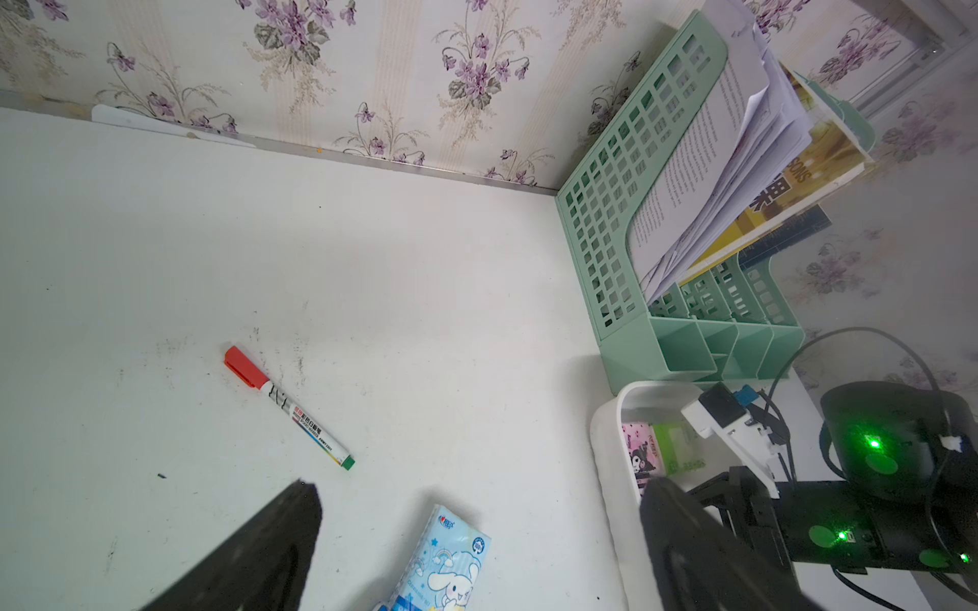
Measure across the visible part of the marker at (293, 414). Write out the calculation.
True span ~ 14.2 cm
Edges: (226, 352), (350, 467)
Span in pixels = sqrt((350 - 226)**2 + (467 - 352)**2) = 169 px
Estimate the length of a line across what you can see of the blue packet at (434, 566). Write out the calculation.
True span ~ 5.4 cm
Edges: (412, 556), (473, 585)
Span in pixels = sqrt((473 - 412)**2 + (585 - 556)**2) = 68 px
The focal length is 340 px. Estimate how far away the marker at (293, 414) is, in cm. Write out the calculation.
Distance from the camera = focal length * true span / span in pixels = 340 * 14.2 / 169 = 28.6 cm
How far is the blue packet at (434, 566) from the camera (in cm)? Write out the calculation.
Distance from the camera = focal length * true span / span in pixels = 340 * 5.4 / 68 = 27.0 cm
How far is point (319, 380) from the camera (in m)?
0.323
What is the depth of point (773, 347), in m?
0.516
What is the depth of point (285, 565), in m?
0.081
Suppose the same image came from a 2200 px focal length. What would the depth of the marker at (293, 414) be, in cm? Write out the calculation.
Distance from the camera = focal length * true span / span in pixels = 2200 * 14.2 / 169 = 184.9 cm
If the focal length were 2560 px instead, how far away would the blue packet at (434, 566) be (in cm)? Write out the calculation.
Distance from the camera = focal length * true span / span in pixels = 2560 * 5.4 / 68 = 203.3 cm
